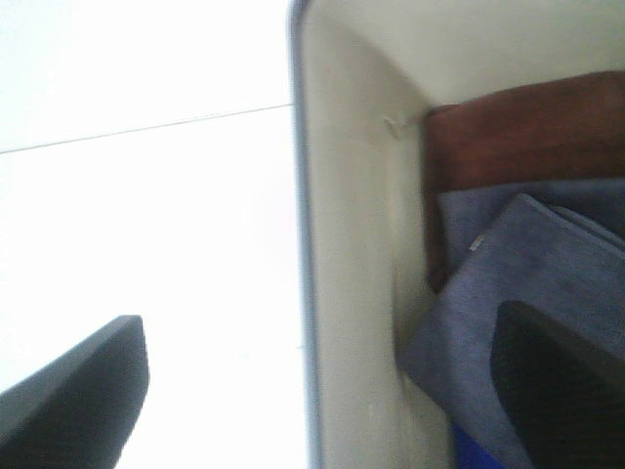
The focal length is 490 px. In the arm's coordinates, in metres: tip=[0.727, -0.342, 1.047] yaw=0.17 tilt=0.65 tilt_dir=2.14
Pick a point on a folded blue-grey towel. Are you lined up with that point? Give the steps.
Folded blue-grey towel: at (507, 282)
Going straight down, the gripper lands at: (406, 335)
Offset right in the picture ~ 0.073 m
Offset up in the picture ~ 0.036 m
Picture right, in the arm's axes = (cos(yaw), sin(yaw)) = (cos(0.17), sin(0.17)) = (0.986, 0.169)
Picture up, in the arm's axes = (-sin(yaw), cos(yaw)) = (-0.169, 0.986)
Move = offset right * picture right + offset up * picture up = 0.073 * (0.986, 0.169) + 0.036 * (-0.169, 0.986) = (0.066, 0.048) m
Target = tip + move = (0.727, -0.342) + (0.066, 0.048) = (0.793, -0.294) m
Distance to move = sqrt(0.066**2 + 0.048**2) = 0.082 m
Lined up (within 0.02 m)? 0.082 >= 0.02, so no
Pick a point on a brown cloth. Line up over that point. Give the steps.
Brown cloth: at (528, 131)
Going straight down, the gripper lands at: (406, 335)
Offset right in the picture ~ 0.102 m
Offset up in the picture ~ 0.154 m
Picture right, in the arm's axes = (cos(yaw), sin(yaw)) = (cos(0.17), sin(0.17)) = (0.986, 0.169)
Picture up, in the arm's axes = (-sin(yaw), cos(yaw)) = (-0.169, 0.986)
Move = offset right * picture right + offset up * picture up = 0.102 * (0.986, 0.169) + 0.154 * (-0.169, 0.986) = (0.075, 0.169) m
Target = tip + move = (0.727, -0.342) + (0.075, 0.169) = (0.802, -0.173) m
Distance to move = sqrt(0.075**2 + 0.169**2) = 0.185 m
Lined up before the move (within 0.02 m)? 0.185 >= 0.02, so no
